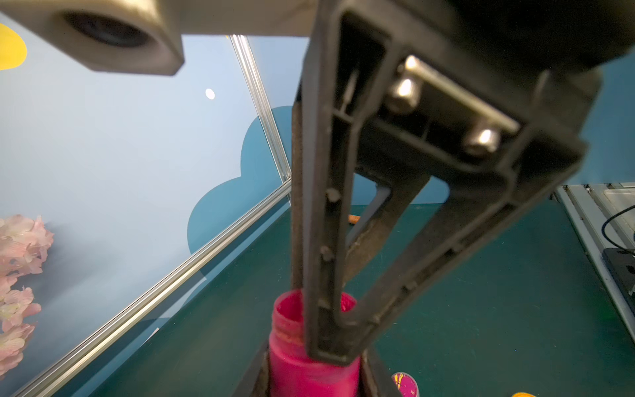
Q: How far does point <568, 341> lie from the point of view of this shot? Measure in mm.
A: It's 261 millimeters away.
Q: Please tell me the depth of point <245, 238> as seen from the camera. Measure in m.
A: About 0.649 meters.
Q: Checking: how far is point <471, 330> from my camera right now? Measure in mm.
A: Approximately 300 millimeters.
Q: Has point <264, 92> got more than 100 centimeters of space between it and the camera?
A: No.
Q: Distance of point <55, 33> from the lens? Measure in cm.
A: The camera is 5.1 centimeters from point <55, 33>.
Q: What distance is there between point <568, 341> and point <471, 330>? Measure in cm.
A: About 9.6 centimeters apart.
